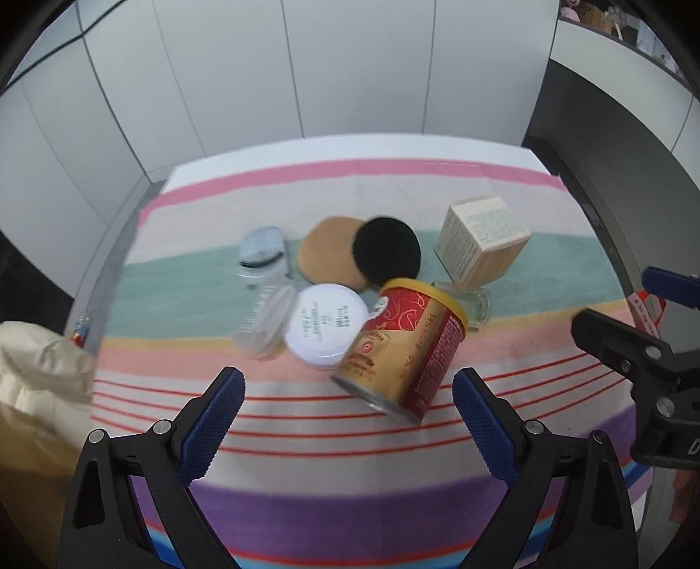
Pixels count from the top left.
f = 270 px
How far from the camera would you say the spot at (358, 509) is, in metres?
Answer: It's 0.124 m away.
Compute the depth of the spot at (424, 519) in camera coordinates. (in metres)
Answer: 0.118 m, roughly.
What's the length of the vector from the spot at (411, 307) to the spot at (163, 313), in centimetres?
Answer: Approximately 20.0 cm.
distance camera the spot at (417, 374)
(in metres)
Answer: Roughly 0.115 m from the viewpoint.
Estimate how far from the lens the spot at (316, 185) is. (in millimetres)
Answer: I'd estimate 253 mm.
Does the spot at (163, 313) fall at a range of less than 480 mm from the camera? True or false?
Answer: True.
